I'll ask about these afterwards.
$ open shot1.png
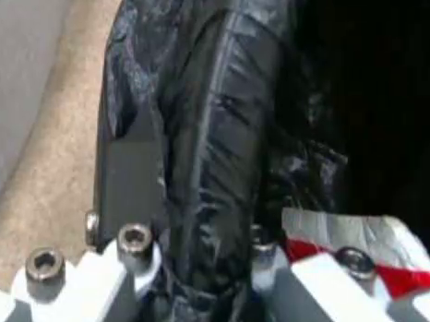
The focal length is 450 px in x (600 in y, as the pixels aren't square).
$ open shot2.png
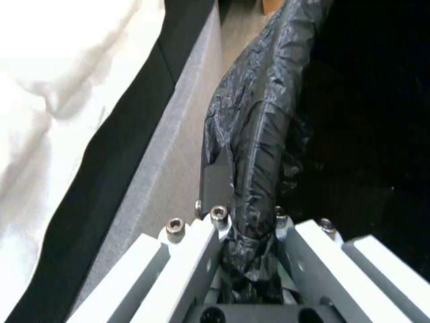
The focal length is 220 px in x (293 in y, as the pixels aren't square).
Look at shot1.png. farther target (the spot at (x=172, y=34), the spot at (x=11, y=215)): The spot at (x=11, y=215)
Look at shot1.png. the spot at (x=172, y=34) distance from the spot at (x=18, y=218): 404 mm
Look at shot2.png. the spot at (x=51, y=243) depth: 220 mm
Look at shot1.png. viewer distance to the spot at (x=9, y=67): 455 mm
